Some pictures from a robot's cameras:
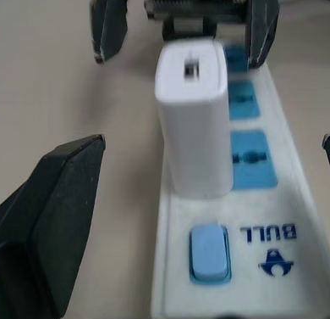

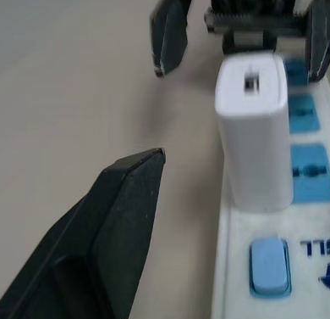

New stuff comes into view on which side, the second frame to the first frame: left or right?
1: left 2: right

2

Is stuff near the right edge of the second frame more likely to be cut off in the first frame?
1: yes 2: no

2

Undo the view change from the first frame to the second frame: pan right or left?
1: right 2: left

1

